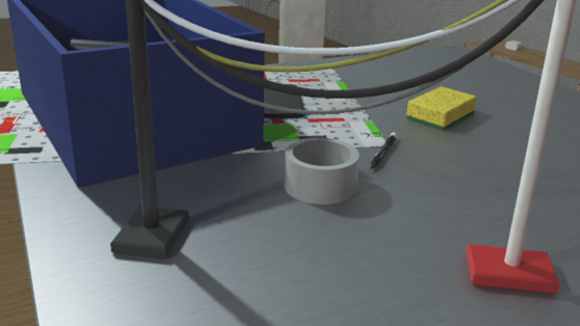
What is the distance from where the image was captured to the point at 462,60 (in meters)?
0.525

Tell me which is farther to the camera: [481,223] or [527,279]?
[481,223]

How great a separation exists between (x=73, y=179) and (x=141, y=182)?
18.6cm

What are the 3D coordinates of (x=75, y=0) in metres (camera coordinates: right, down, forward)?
(-0.361, -0.275, 1.022)

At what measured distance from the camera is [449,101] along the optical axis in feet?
3.238

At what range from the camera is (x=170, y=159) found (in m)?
0.812

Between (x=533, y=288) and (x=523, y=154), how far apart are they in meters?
0.343

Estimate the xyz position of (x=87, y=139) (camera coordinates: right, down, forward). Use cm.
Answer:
(-24.4, -2.9, 74.2)

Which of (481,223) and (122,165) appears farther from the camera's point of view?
(122,165)

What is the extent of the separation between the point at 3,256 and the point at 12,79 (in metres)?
1.119

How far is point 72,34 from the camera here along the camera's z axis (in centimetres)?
104.2

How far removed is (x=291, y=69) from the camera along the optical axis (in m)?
0.556

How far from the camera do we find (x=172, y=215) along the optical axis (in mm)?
680

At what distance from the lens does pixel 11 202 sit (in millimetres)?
2343

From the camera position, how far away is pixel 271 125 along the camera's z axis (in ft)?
3.131

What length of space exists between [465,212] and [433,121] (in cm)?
26.6
